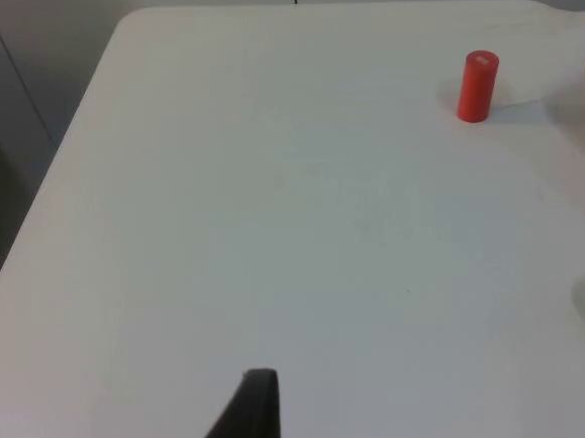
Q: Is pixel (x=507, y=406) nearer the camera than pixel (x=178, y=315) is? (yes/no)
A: Yes.
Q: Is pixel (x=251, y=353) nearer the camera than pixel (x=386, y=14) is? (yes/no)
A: Yes.
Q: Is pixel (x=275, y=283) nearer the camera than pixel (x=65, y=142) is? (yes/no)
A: Yes.
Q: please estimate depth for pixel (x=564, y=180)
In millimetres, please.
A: 542 mm.
